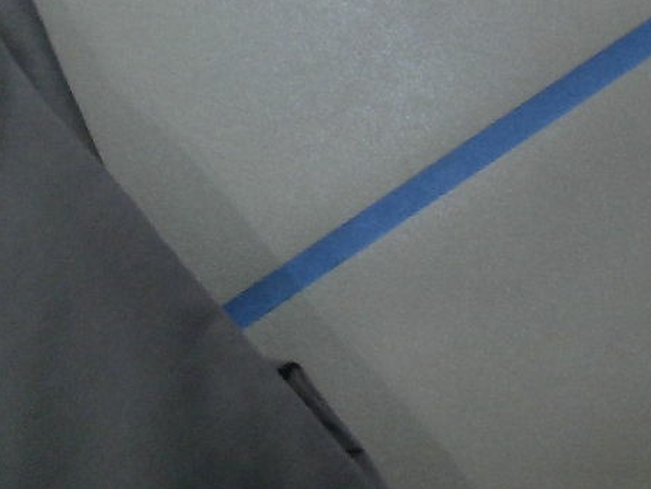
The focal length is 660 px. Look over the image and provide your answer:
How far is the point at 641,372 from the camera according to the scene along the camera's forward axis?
16.8 centimetres

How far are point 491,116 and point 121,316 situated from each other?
0.411 ft

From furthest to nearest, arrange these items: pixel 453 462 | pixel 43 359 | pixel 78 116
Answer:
pixel 78 116, pixel 43 359, pixel 453 462

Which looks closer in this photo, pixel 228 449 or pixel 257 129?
pixel 228 449

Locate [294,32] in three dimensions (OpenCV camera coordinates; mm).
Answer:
(-10, -70, 221)

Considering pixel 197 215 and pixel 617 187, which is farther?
pixel 197 215

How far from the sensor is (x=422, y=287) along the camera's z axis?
0.188m

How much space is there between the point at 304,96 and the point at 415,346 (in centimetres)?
8.7

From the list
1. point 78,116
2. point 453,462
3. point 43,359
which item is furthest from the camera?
point 78,116

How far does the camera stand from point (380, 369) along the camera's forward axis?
0.603 feet

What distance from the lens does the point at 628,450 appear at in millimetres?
163

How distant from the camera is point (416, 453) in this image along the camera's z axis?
0.575ft

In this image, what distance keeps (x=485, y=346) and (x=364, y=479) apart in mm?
48

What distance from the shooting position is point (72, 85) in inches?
9.18

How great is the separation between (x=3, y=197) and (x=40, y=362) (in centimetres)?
5.7

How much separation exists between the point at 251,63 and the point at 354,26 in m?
0.036

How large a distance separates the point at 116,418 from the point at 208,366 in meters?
0.030

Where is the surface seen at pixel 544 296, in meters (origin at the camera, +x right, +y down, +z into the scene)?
(0.060, 0.014, 0.179)

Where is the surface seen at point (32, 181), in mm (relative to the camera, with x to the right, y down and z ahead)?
(-94, -20, 222)

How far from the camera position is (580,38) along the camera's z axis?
19.8 cm

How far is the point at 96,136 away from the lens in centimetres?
22.5

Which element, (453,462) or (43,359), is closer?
(453,462)

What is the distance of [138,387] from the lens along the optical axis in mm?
192
